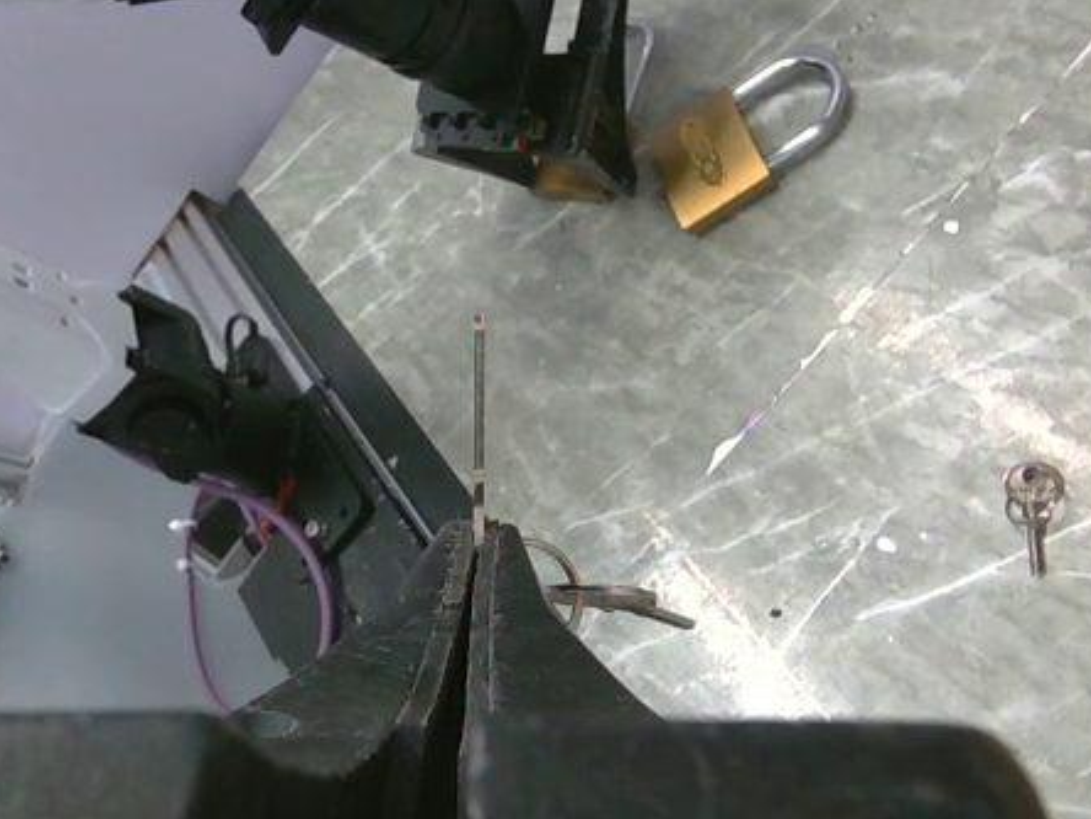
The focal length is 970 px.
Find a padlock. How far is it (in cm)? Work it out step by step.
Position in the image: (711, 163)
Opposite edges: (667, 190), (844, 75)
Size in the image = √((844 - 667)² + (190 - 75)²) = 211 px
Actual size ≈ 10.0 cm
Depth = focal length × actual size / size in the image = 970 × 10.0 / 211 = 46.0 cm
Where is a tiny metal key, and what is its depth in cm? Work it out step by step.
Position in the image: (1033, 488)
Opposite edges: (1035, 461), (1035, 576)
Size in the image = 576 - 461 = 115 px
Actual size ≈ 4.5 cm
Depth = focal length × actual size / size in the image = 970 × 4.5 / 115 = 38.0 cm
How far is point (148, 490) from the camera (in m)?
0.733
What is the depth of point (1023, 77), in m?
0.420
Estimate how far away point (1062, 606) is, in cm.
35.3
